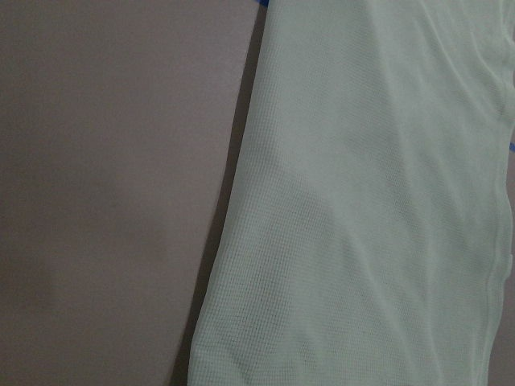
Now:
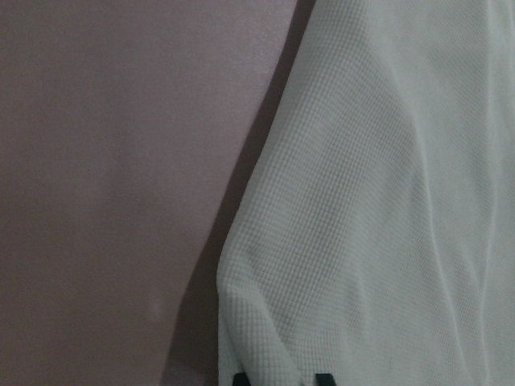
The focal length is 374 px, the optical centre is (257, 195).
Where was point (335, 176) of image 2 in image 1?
[274, 259]
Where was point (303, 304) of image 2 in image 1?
[263, 355]
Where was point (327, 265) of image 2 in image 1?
[277, 325]
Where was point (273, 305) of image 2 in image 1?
[241, 360]
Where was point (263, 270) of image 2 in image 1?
[230, 338]
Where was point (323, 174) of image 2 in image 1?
[265, 260]
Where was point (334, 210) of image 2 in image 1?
[277, 284]
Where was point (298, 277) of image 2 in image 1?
[256, 338]
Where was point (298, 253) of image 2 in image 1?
[254, 321]
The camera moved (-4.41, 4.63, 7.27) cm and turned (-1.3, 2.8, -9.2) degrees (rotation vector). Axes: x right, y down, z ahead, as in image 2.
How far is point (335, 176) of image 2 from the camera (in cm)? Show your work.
In image 1: (274, 259)
Lens distortion: small
With the camera's turn undone = (274, 259) rotated by (1.3, -2.8, 9.2) degrees = (246, 251)
Disparity in x = 246 - 335 = -89 px
Pixels from centre = 246 - 257 = -11 px
Depth = (focal length * move right - pixels from centre * move ahead) / disparity = (374 * (-4.41) - (-11) * 7.27) / (-89) = (-1649.34 - (-79.97)) / (-89) = -1569.37 / (-89) = 17.6 cm
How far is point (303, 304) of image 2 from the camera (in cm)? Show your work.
In image 1: (263, 355)
Lens distortion: small
With the camera's turn undone = (263, 355) rotated by (1.3, -2.8, 9.2) degrees = (220, 343)
Disparity in x = 220 - 303 = -83 px
Pixels from centre = 220 - 257 = -37 px
Depth = (focal length * move right - pixels from centre * move ahead) / disparity = (374 * (-4.41) - (-37) * 7.27) / (-83) = (-1649.34 - (-268.99)) / (-83) = -1380.35 / (-83) = 16.6 cm
